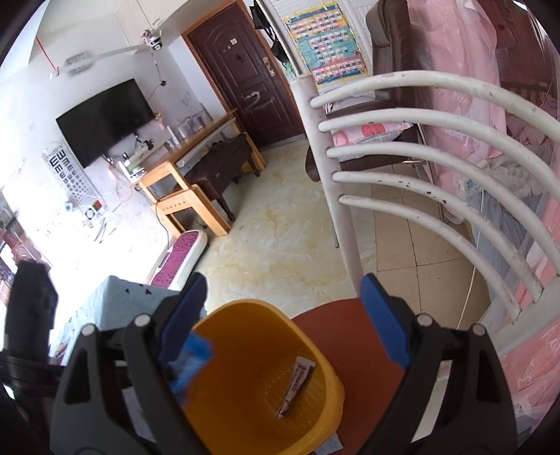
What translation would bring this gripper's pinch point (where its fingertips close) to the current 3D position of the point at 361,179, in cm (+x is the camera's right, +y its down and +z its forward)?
(9.1, -8.7, 11.2)

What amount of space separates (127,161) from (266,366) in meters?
1.86

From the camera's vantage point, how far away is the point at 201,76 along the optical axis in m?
2.15

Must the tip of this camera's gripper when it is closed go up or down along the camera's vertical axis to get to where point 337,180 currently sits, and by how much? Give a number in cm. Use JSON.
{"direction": "up", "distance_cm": 9.1}

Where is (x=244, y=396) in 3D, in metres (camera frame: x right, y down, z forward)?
(-0.078, 0.342, 0.312)

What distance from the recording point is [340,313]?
1.371ft

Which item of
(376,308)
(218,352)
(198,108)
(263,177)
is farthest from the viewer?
(198,108)

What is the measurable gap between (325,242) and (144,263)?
1.53 metres

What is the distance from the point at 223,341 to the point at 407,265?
0.84 m

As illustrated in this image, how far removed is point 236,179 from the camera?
2.33 m

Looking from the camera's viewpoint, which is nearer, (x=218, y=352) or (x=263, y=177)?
(x=218, y=352)

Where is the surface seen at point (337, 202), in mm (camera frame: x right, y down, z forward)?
(76, -28, 302)

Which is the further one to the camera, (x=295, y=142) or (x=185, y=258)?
(x=295, y=142)

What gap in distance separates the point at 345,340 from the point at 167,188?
6.441 feet

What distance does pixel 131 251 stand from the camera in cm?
148.9

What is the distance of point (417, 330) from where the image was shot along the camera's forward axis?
0.07m

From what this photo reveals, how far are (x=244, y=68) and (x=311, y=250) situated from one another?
2269mm

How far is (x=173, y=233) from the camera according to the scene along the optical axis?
1.86 metres

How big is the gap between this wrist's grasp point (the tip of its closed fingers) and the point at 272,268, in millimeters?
1083

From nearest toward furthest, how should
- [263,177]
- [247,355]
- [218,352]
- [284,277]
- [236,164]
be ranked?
1. [218,352]
2. [247,355]
3. [284,277]
4. [236,164]
5. [263,177]

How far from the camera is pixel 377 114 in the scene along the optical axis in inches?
6.85

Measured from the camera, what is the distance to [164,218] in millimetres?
1747

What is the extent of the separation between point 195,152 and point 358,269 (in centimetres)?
148.3

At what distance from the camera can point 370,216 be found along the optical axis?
1145 mm

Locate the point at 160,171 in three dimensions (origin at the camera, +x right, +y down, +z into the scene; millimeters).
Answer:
(-920, -370, 1390)

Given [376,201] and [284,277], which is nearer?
[376,201]

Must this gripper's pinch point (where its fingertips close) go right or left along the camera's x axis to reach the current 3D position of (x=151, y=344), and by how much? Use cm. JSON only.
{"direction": "left", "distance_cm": 5.1}
